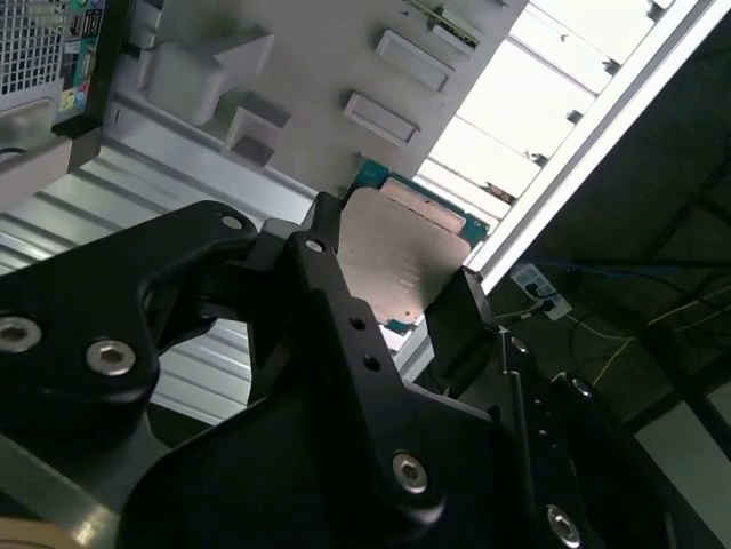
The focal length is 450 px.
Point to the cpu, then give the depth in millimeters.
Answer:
[406,257], 148 millimeters

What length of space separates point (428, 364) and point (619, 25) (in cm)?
35.2

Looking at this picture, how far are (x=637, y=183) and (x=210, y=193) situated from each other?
1.206 meters

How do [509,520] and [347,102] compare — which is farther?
[347,102]

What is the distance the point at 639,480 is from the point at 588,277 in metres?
1.381

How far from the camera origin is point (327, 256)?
107 millimetres

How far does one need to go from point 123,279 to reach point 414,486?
56 millimetres

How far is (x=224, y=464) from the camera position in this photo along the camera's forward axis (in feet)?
0.197

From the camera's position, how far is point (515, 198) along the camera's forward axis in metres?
0.386

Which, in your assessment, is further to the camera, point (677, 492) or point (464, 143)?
point (464, 143)

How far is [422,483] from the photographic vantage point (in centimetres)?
6.2

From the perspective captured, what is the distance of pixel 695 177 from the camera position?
1.193m

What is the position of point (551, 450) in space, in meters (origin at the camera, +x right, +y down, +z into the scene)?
(0.034, 0.033, 0.082)

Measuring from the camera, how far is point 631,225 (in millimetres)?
1269

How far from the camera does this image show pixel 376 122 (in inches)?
13.28

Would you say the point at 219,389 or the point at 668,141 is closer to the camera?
the point at 219,389

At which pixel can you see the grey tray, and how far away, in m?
[344, 58], 0.325 m

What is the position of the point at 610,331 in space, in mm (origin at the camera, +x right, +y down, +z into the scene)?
(794, 193, 1447)

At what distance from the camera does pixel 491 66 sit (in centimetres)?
33.0
